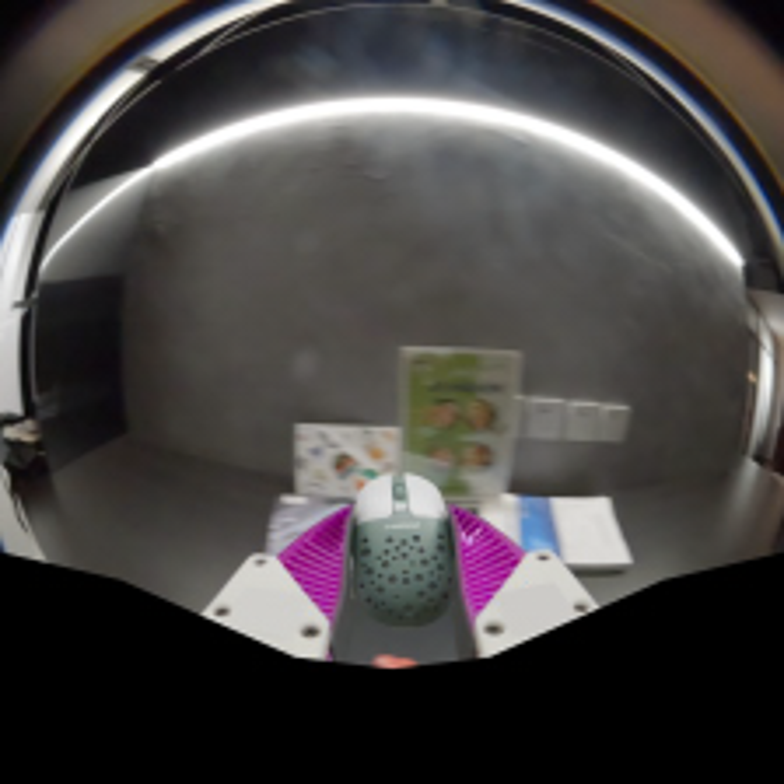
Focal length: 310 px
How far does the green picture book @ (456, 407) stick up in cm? 31.4
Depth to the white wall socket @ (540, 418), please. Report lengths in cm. 60.8
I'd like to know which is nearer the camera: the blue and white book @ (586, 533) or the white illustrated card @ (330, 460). blue and white book
